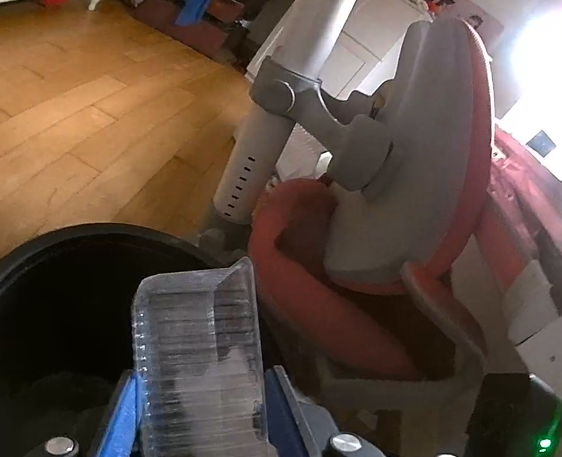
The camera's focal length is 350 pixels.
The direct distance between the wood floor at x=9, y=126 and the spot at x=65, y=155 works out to nine inches.
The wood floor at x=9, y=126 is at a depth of thirty-three inches.
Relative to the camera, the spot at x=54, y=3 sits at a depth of sixty-three inches.
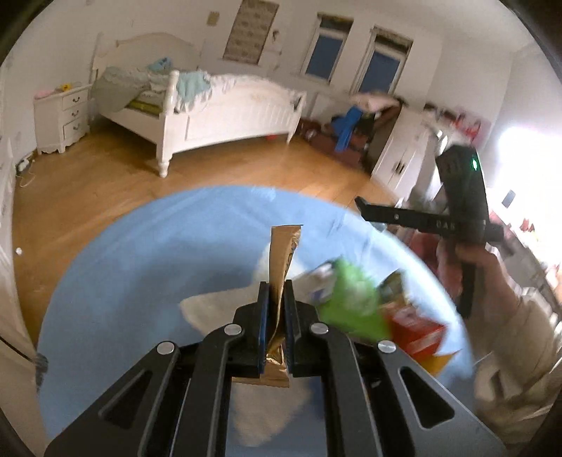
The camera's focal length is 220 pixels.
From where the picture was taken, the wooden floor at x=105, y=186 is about forty-two inches away.
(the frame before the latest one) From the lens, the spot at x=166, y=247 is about twelve inches away.
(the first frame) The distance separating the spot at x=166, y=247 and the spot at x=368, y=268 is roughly ten inches.
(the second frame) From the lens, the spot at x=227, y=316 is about seven inches away.
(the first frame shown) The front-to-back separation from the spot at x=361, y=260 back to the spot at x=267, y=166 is five inches.
